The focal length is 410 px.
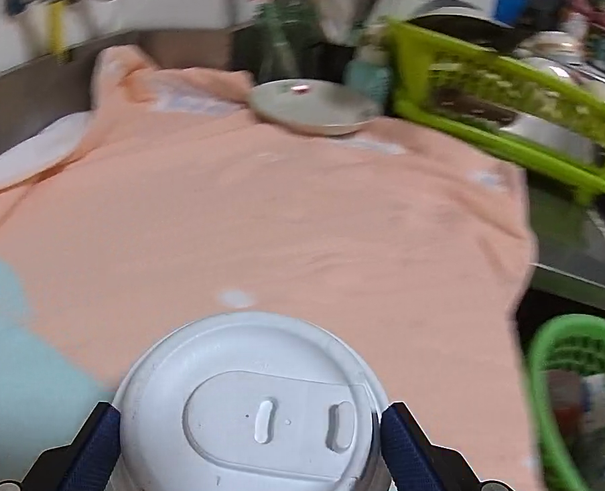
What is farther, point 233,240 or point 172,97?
point 172,97

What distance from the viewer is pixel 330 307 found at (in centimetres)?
27.8

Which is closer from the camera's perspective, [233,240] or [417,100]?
[233,240]

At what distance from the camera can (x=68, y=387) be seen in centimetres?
19.3

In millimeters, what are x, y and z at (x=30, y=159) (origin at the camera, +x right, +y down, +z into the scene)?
(-265, -95, 340)

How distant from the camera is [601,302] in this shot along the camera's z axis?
1.314ft

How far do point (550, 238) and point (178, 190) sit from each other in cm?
43.3

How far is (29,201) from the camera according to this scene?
0.330 meters

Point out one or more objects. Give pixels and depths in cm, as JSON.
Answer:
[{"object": "peach towel", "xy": [248, 216], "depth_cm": 35.3}, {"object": "white plate", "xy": [311, 105], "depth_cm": 59.3}, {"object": "lime-green dish rack", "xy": [508, 102], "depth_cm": 50.3}, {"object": "white cup lid", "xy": [250, 457], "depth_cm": 10.1}]

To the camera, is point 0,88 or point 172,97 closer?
point 0,88

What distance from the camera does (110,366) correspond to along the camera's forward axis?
0.692 feet

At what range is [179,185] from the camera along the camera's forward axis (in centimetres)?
38.1

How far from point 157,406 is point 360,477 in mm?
62

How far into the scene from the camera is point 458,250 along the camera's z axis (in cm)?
36.1

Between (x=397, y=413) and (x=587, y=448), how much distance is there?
0.366 meters

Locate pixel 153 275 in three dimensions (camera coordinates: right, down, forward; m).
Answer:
(-0.105, 0.020, 0.276)

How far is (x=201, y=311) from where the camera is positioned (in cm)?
25.7

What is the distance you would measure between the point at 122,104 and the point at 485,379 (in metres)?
0.553
